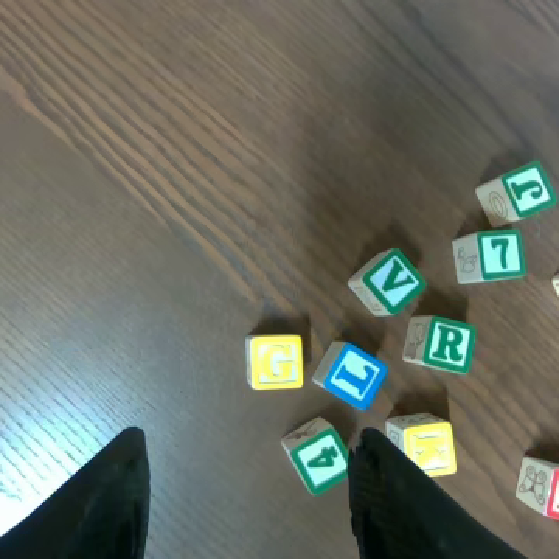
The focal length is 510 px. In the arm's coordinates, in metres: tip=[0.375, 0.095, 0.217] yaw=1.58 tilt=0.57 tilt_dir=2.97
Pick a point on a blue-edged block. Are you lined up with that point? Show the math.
Blue-edged block: pixel (351, 373)
Where the gripper would land: (202, 371)
Offset right in the image ≈ 0.086 m
Offset up in the image ≈ 0.001 m
Image right, in the arm's axes = (cos(yaw), sin(yaw)) = (cos(1.58), sin(1.58)) = (-0.009, 1.000)
Image up, in the arm's axes = (-sin(yaw), cos(yaw)) = (-1.000, -0.009)
Move = offset right × image right + offset up × image up = 0.086 × (-0.009, 1.000) + 0.001 × (-1.000, -0.009) = (-0.002, 0.086) m
New position = tip + move = (0.375, 0.095) + (-0.002, 0.086) = (0.373, 0.181) m
Length of the move = √((-0.002)² + 0.086²) = 0.086 m
Lined up (within 0.02 m)? 0.086 ≥ 0.02, so no
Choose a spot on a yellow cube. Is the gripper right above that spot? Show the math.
Yellow cube: pixel (275, 357)
Where the gripper would land: (202, 371)
Offset right in the image ≈ 0.041 m
Offset up in the image ≈ 0.010 m
Image right, in the arm's axes = (cos(yaw), sin(yaw)) = (cos(1.58), sin(1.58)) = (-0.009, 1.000)
Image up, in the arm's axes = (-sin(yaw), cos(yaw)) = (-1.000, -0.009)
Move = offset right × image right + offset up × image up = 0.041 × (-0.009, 1.000) + 0.010 × (-1.000, -0.009) = (-0.010, 0.041) m
New position = tip + move = (0.375, 0.095) + (-0.010, 0.041) = (0.365, 0.136) m
Length of the move = √((-0.010)² + 0.041²) = 0.042 m
Lined up (within 0.02 m)? 0.042 ≥ 0.02, so no
